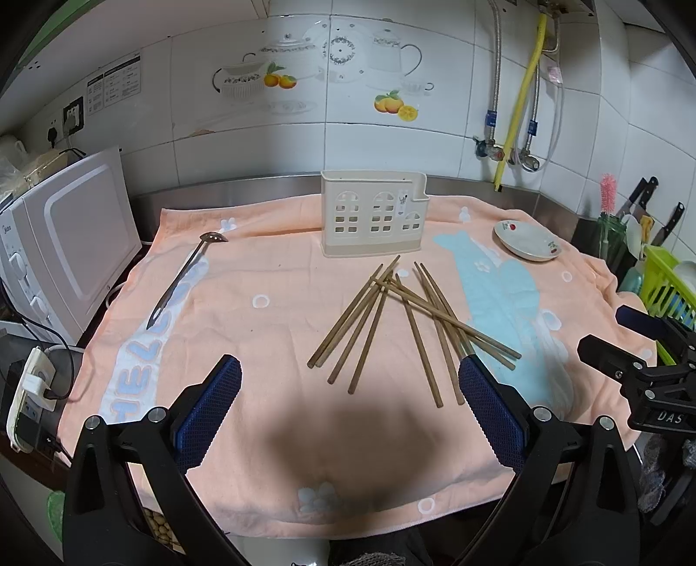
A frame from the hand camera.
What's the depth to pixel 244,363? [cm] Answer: roughly 27.9 cm
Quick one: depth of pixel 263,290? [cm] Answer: roughly 38.6 cm
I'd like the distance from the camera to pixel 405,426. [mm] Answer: roughly 233 mm
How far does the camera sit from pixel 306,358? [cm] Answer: roughly 29.5 cm
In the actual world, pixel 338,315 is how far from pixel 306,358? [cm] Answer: roughly 8.2 cm
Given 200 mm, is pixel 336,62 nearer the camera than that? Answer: no
